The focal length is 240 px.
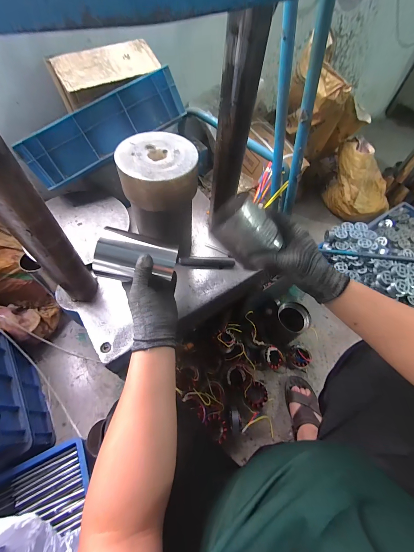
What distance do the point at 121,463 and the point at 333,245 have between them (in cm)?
109.6

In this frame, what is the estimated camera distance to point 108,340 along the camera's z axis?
507mm

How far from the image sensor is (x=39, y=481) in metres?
0.64

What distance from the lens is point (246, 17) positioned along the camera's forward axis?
328 millimetres

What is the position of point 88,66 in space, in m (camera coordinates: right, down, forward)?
(-0.287, -0.505, 0.580)

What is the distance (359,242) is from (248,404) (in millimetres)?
797

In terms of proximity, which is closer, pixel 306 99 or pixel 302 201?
pixel 306 99

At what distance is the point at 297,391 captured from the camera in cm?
86.7

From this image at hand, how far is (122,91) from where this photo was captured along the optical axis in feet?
1.98

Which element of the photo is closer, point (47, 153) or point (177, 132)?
point (47, 153)

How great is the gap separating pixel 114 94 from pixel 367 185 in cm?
129.2

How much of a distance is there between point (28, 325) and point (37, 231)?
656 millimetres

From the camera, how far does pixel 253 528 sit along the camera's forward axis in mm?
300

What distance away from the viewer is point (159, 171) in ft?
1.34

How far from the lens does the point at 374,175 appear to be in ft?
4.35

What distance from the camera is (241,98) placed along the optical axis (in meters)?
0.41

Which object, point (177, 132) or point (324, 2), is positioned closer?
point (324, 2)

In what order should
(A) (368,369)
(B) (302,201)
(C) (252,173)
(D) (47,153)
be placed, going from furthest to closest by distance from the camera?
1. (B) (302,201)
2. (C) (252,173)
3. (D) (47,153)
4. (A) (368,369)

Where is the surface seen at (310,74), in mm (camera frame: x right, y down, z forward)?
(198, -386, 461)

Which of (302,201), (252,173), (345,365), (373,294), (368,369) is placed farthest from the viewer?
(302,201)

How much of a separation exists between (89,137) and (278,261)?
1.935 ft

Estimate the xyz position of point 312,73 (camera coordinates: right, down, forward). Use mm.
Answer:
(202, -387, 459)

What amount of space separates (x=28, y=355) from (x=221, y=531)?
0.82 meters
